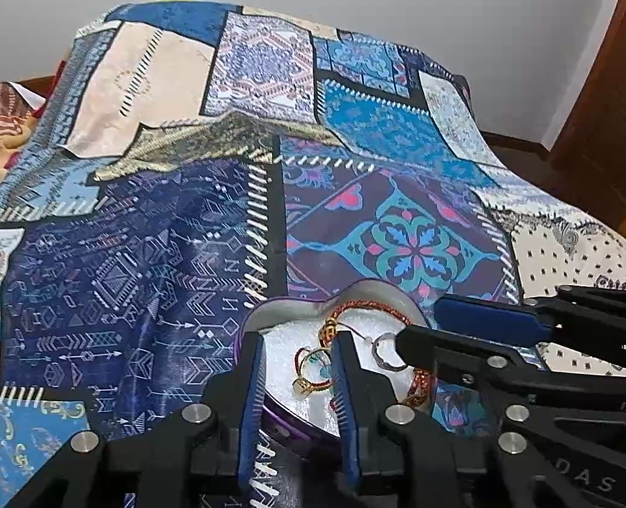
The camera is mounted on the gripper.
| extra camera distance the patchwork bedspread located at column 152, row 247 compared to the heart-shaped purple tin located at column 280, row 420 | 58 millimeters |
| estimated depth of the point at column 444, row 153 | 543 millimeters |
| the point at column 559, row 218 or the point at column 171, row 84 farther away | The point at column 171, row 84 |
